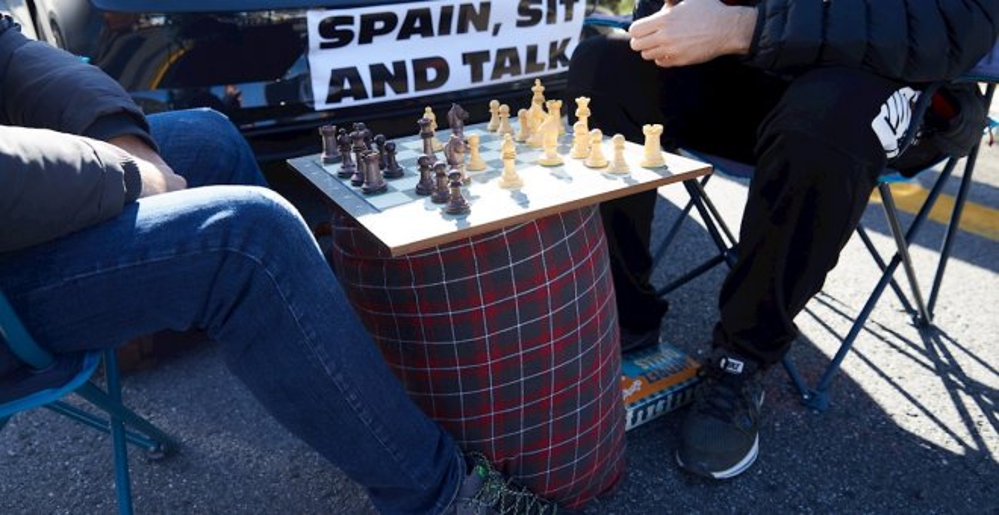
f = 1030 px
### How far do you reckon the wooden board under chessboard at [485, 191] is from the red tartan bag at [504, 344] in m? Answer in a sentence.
That's roughly 0.18 meters.

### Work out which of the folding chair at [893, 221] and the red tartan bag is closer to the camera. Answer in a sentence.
The red tartan bag sits closer.

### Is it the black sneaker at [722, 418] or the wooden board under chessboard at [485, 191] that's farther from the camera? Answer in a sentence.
The black sneaker lies farther out.

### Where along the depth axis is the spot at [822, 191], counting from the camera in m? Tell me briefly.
Close to 1.29 meters.

